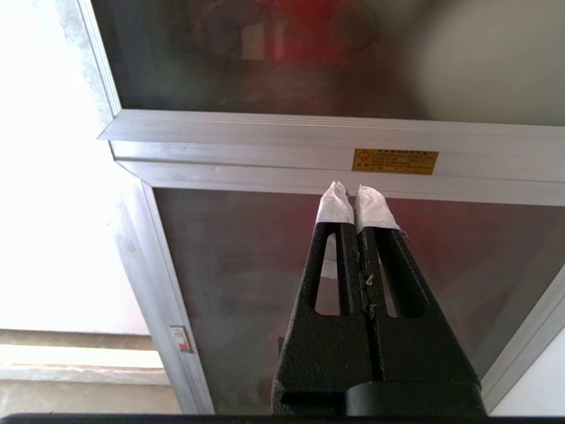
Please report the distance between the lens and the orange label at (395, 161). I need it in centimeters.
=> 38.3
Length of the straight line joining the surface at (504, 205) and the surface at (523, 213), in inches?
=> 1.2
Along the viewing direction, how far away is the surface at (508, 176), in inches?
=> 15.0
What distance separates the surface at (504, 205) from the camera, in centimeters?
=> 41.1
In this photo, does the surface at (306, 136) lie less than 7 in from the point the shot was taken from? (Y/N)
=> N
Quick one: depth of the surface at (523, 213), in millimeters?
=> 417
